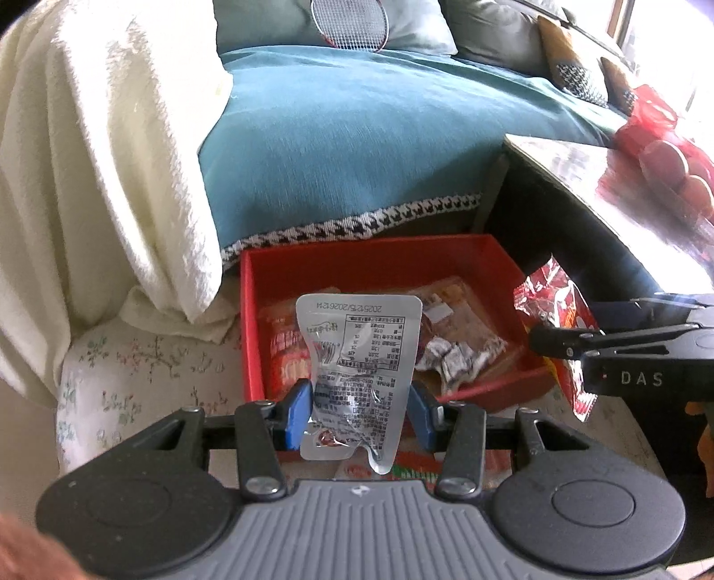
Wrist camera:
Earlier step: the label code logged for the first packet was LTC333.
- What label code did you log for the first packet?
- The label code I logged for the first packet was LTC333.
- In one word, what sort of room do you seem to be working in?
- Bedroom
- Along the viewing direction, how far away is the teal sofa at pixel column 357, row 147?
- It's about 28.3 cm away.
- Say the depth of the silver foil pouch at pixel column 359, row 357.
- Approximately 14.7 cm.
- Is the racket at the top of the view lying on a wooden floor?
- No, the racket is up on the blue-covered furniture, by the cushions.
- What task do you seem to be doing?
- I seem to be moving packaged snacks into or out of an open container.
